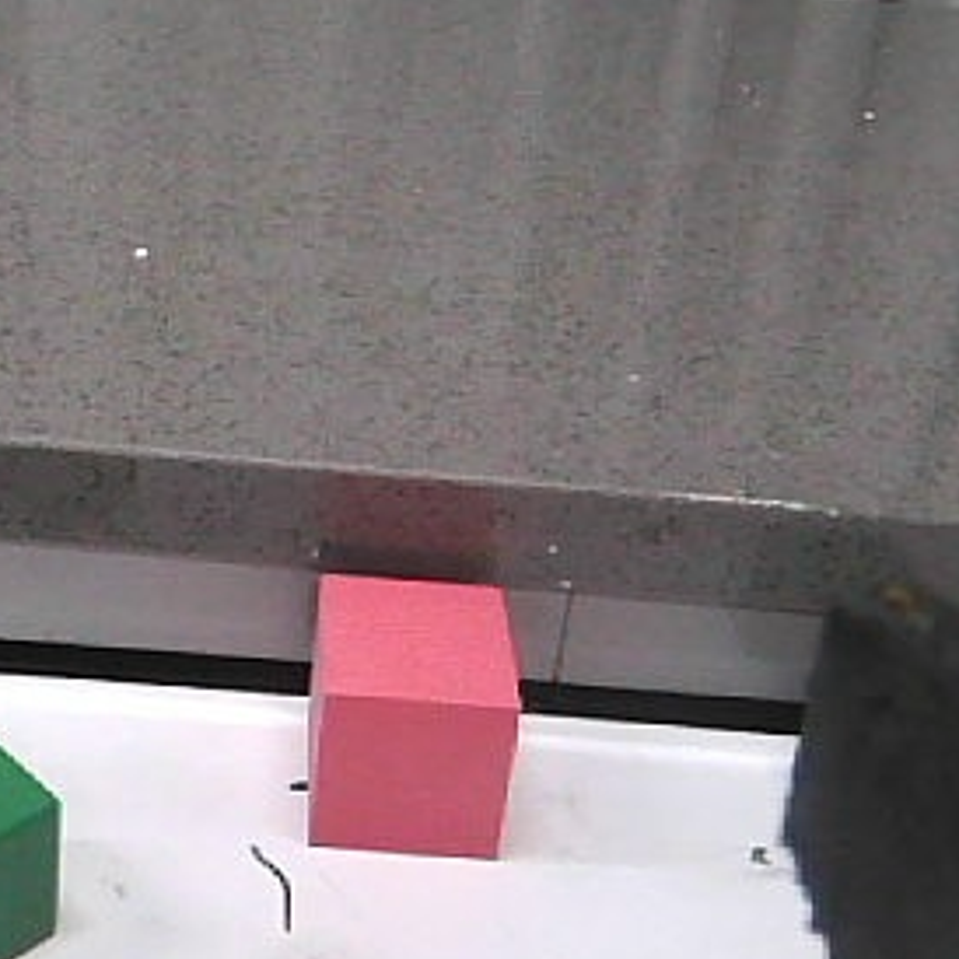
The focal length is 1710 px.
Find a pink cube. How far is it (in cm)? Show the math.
Pixel: (418, 677)
Edges: (403, 848), (425, 583)
Size in the image = √((425 - 403)² + (848 - 583)²) = 266 px
Real size ≈ 8.1 cm
Depth = focal length × real size / size in the image = 1710 × 8.1 / 266 = 52.1 cm
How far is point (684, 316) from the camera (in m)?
0.67
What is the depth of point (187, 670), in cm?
60.8
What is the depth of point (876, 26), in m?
1.07
